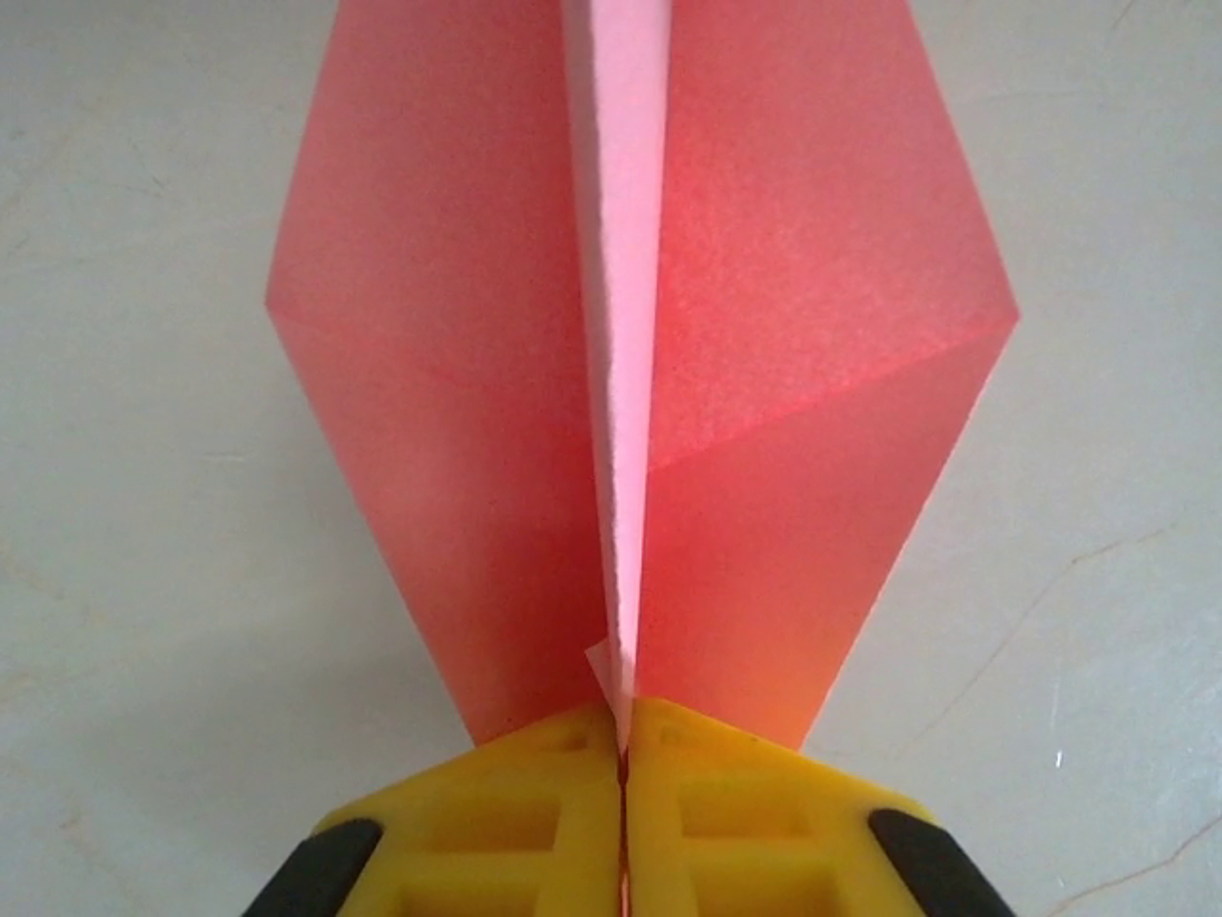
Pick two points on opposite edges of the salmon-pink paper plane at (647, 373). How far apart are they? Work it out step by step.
True span ≈ 10.0 cm
Opposite edges: (298, 373), (988, 373)
Span in pixels = 988 - 298 = 690 px
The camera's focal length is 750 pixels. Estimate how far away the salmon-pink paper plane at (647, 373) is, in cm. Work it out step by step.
Distance from the camera = focal length × true span / span in pixels = 750 × 10.0 / 690 = 10.9 cm
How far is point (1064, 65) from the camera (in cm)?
10.7
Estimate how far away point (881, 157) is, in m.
0.104
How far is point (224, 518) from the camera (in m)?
0.103
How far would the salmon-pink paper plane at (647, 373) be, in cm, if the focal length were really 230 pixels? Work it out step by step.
Distance from the camera = focal length × true span / span in pixels = 230 × 10.0 / 690 = 3.3 cm
